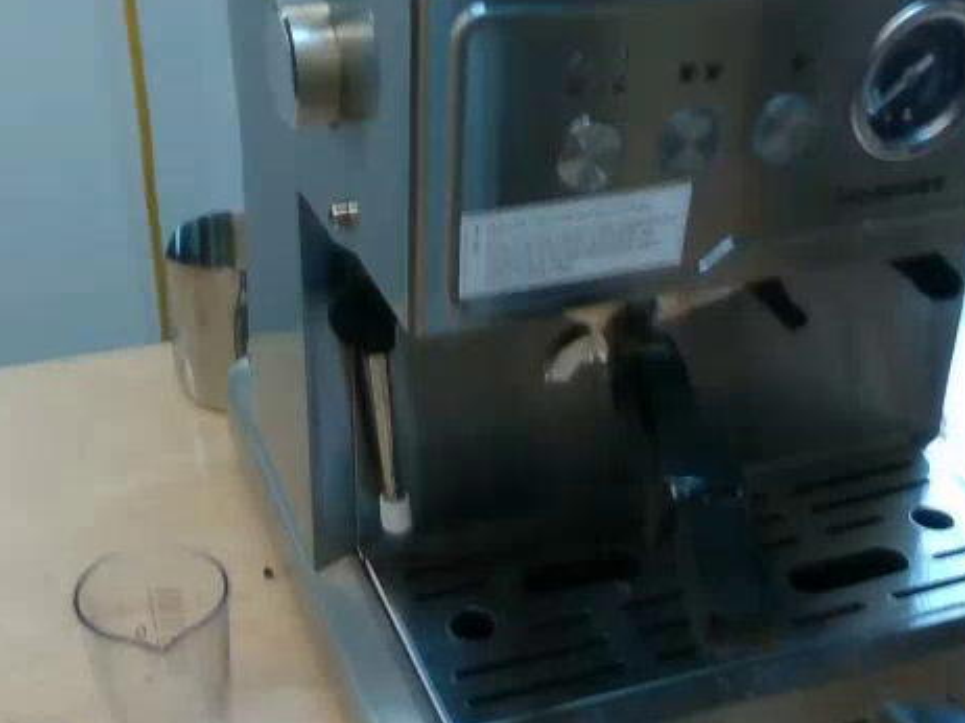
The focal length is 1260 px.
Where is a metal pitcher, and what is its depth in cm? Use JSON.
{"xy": [205, 306], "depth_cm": 67.8}
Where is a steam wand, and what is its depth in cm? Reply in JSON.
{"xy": [381, 441], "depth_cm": 49.0}
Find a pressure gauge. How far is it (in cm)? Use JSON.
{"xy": [926, 76], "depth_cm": 35.8}
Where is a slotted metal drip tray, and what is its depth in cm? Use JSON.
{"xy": [648, 644], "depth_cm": 49.6}
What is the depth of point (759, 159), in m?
0.355
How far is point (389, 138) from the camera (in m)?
0.342
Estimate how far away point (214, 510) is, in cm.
64.2
